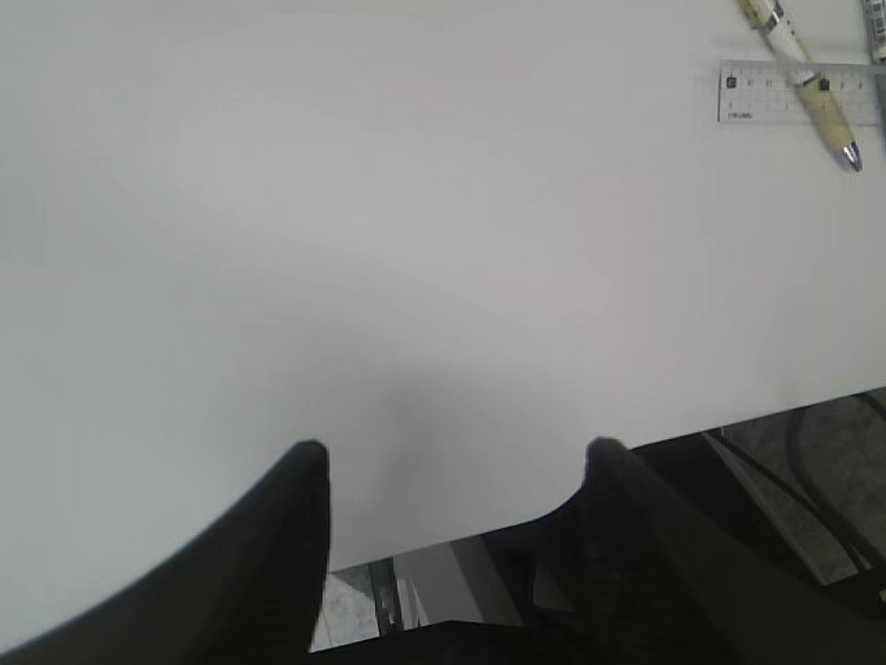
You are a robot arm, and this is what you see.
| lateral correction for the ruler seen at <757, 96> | right |
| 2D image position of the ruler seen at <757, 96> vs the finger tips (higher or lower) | higher |
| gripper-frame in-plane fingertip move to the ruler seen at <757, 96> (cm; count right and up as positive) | 15, 5 |
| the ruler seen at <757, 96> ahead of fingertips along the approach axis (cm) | 26 |
